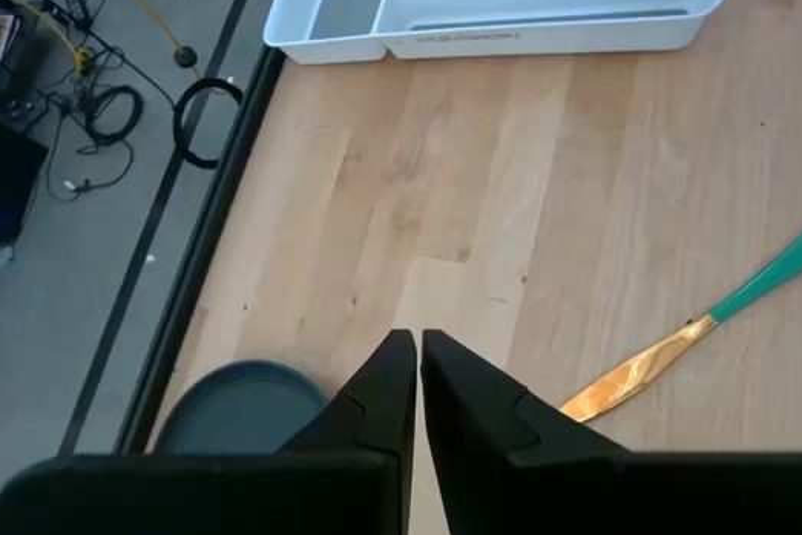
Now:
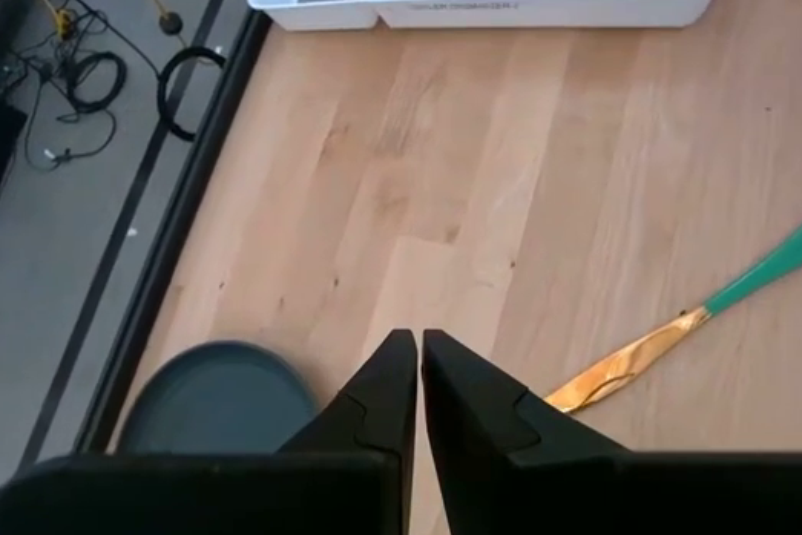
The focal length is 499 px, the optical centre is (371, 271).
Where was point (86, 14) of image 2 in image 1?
[104, 51]
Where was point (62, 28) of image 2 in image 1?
[80, 65]
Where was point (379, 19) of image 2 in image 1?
[388, 51]
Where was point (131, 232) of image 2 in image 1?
[149, 258]
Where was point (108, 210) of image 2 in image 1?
[126, 238]
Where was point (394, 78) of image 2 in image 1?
[404, 107]
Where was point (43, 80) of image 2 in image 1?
[63, 115]
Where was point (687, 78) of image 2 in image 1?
[683, 98]
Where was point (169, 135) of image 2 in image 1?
[184, 163]
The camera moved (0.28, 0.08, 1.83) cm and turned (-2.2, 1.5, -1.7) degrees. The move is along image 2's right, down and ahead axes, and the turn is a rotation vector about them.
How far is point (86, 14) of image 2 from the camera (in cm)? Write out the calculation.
In image 1: (104, 51)
Lens distortion: small
With the camera's turn undone = (104, 51) rotated by (2.2, -1.5, 1.7) degrees = (89, 16)
Disparity in x = 89 - 86 = 3 px, too small to triangulate
Depth: about 216.0 cm
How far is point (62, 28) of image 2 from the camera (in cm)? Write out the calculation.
In image 1: (80, 65)
Lens distortion: small
With the camera's turn undone = (80, 65) rotated by (2.2, -1.5, 1.7) degrees = (64, 30)
Disparity in x = 64 - 62 = 2 px, too small to triangulate
Depth: about 215.7 cm
